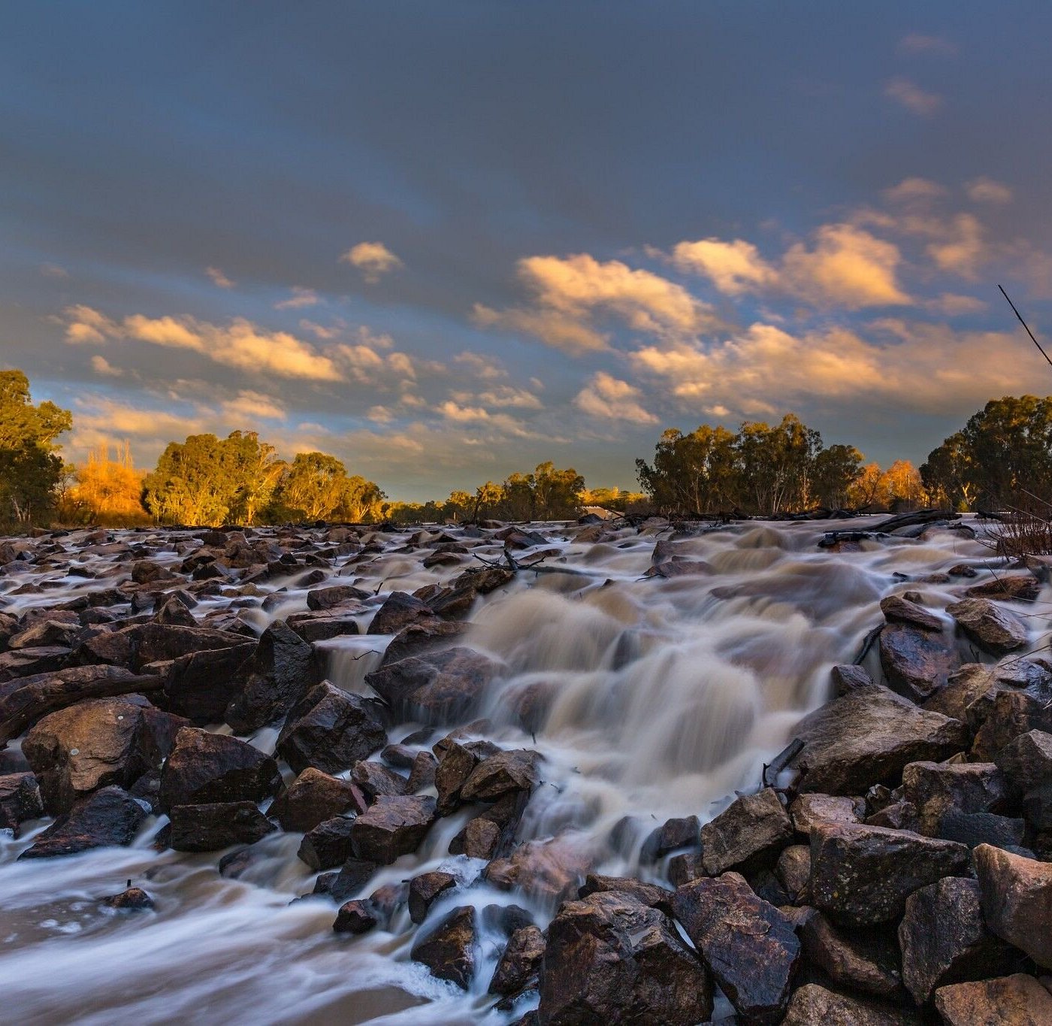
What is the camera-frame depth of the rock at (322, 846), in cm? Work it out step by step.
Edge pixels: (297, 851), (352, 851)
True size across the line of sight ≈ 25.9 cm
Size in pixels = 352 - 297 = 55 px
Focal length ≈ 680 px
Distance from the camera = focal length * true size / size in pixels = 680 * 25.9 / 55 = 320.2 cm
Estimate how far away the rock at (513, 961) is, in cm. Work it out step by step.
Edge pixels: (533, 925), (504, 997)
True size across the line of sight ≈ 27.0 cm
Size in pixels = sqrt((533 - 504)^2 + (997 - 925)^2) = 78 px
Distance from the camera = focal length * true size / size in pixels = 680 * 27.0 / 78 = 235.4 cm
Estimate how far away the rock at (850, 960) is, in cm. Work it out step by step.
Edge pixels: (798, 936), (899, 970)
True size across the line of sight ≈ 31.1 cm
Size in pixels = sqrt((899 - 798)^2 + (970 - 936)^2) = 107 px
Distance from the camera = focal length * true size / size in pixels = 680 * 31.1 / 107 = 197.6 cm
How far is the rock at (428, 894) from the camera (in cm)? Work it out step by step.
Edge pixels: (453, 874), (411, 921)
True size across the line of sight ≈ 25.4 cm
Size in pixels = sqrt((453 - 411)^2 + (921 - 874)^2) = 63 px
Distance from the camera = focal length * true size / size in pixels = 680 * 25.4 / 63 = 274.2 cm
